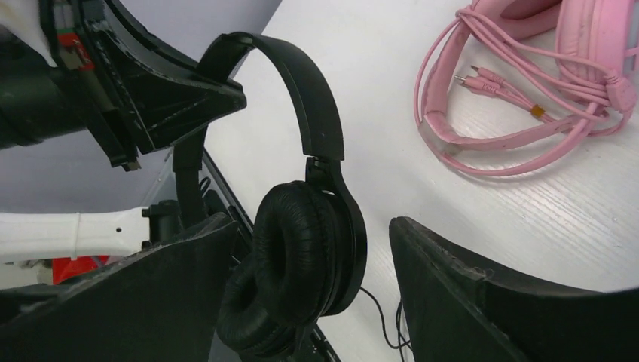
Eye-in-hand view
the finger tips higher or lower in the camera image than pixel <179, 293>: higher
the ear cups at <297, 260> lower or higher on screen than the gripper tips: lower
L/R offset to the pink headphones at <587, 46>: right by 20.3 cm
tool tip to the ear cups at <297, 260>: 2.0 cm
